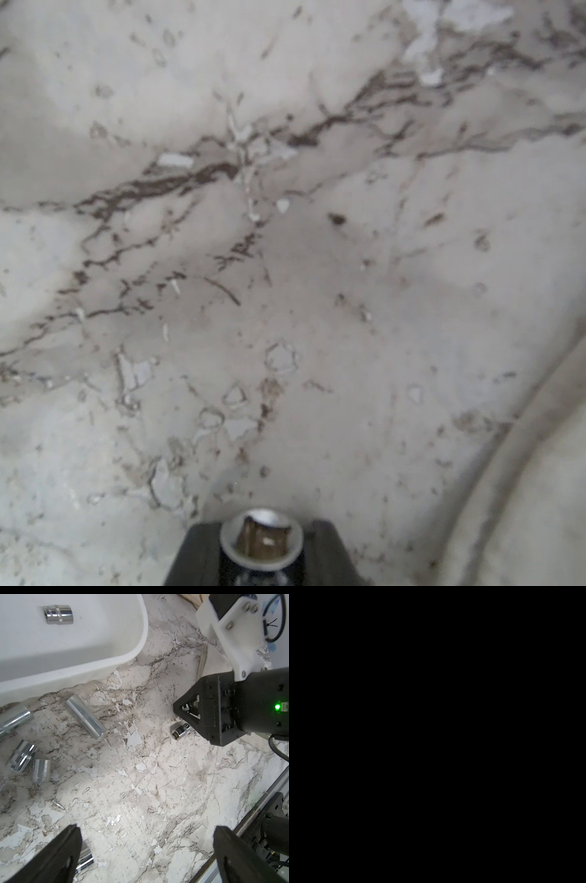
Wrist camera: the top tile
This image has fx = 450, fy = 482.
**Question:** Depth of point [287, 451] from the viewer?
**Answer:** It's about 0.094 m away.

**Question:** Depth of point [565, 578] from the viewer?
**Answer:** It's about 0.099 m away.

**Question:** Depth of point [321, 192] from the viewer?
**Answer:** It's about 0.085 m away.

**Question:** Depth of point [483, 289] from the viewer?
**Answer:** It's about 0.091 m away.

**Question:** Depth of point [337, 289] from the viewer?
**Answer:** It's about 0.088 m away.

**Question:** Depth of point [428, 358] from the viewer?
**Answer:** It's about 0.093 m away.

